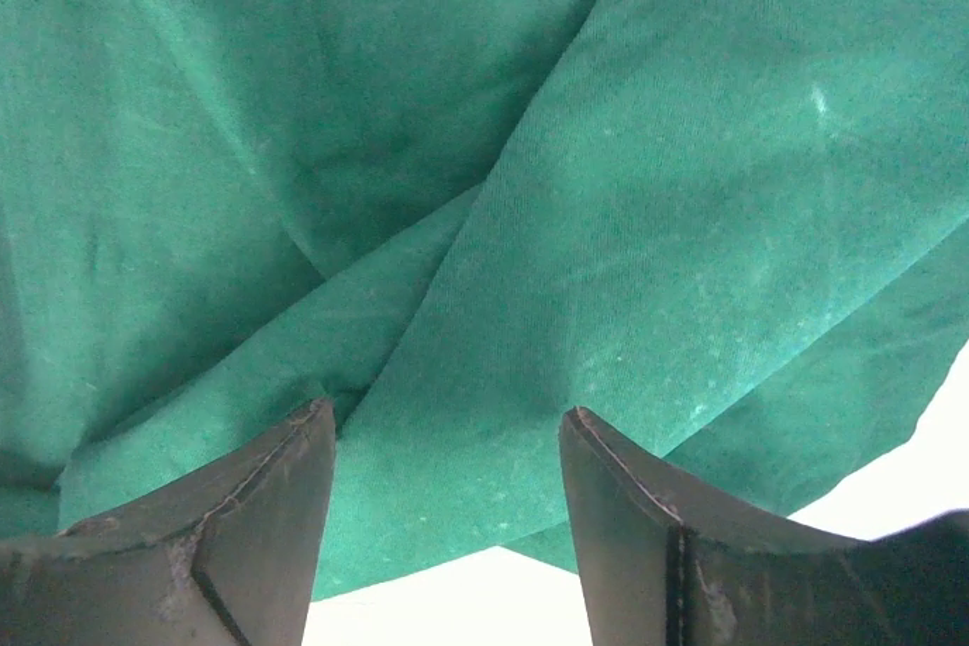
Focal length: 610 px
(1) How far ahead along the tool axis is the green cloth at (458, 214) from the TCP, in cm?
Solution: Still 3.7 centimeters.
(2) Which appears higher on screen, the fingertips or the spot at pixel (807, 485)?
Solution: In the photo, the fingertips appear higher than the spot at pixel (807, 485).
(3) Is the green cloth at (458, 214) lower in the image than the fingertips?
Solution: No.
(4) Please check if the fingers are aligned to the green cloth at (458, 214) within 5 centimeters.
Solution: Yes
